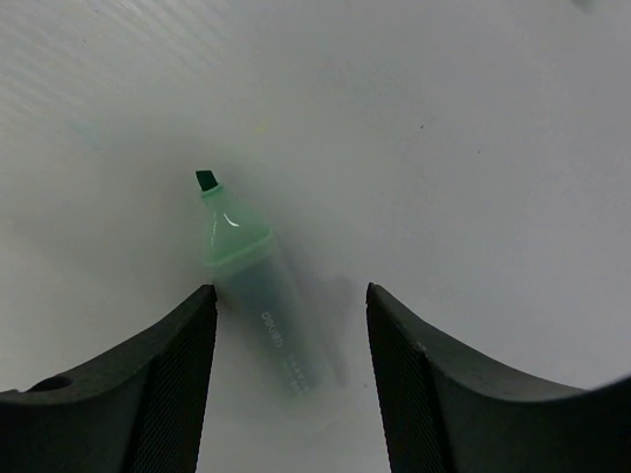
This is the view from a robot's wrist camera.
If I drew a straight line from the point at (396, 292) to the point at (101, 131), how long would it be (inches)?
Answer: About 4.5 in
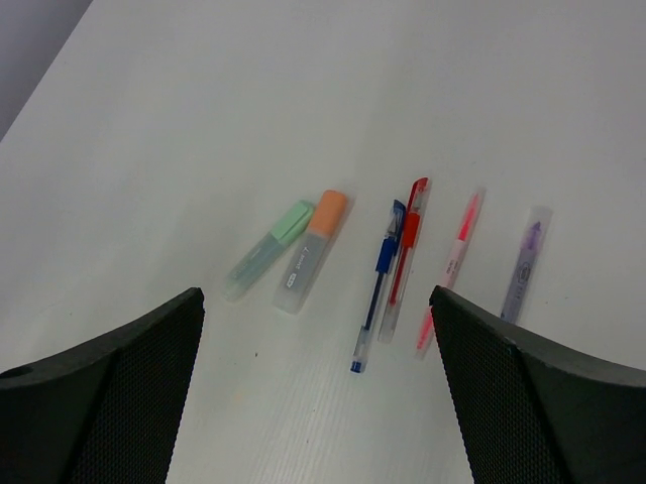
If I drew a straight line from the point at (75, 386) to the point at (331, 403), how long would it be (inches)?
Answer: About 10.4 in
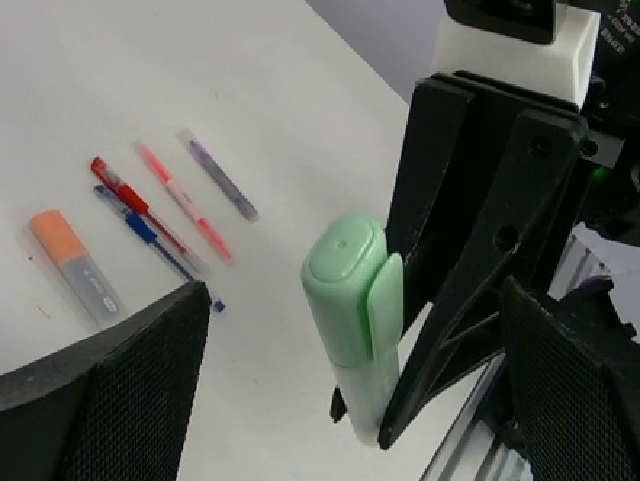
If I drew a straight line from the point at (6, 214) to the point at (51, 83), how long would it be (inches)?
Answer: About 6.1 in
